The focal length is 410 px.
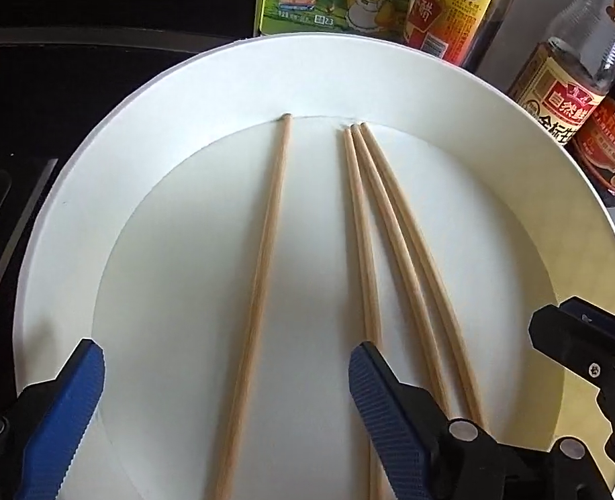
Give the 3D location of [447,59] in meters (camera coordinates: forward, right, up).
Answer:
(0.260, 0.105, 0.132)

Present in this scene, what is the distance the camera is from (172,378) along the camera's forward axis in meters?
0.165

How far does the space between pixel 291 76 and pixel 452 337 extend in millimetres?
165

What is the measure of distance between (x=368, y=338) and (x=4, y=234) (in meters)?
0.214

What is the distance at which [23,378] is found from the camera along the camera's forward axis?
3.96 inches

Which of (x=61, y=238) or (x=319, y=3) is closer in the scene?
(x=61, y=238)

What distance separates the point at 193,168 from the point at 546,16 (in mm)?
281

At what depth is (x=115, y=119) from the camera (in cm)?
15.2

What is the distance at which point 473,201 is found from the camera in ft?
0.812

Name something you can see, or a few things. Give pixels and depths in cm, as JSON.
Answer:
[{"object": "large white plate", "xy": [66, 221], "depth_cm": 13.9}, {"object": "others", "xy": [389, 247], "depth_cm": 21.6}]

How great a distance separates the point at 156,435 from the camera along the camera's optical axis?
0.153 meters

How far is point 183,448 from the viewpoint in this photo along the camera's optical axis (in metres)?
0.153

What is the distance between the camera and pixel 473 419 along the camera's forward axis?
0.183m

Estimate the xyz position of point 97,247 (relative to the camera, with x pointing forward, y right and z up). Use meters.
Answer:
(0.169, -0.094, 0.001)

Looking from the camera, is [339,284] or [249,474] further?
[339,284]

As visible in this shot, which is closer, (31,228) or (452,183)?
(31,228)

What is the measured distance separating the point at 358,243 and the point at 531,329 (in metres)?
0.098

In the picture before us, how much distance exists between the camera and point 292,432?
16.6 centimetres
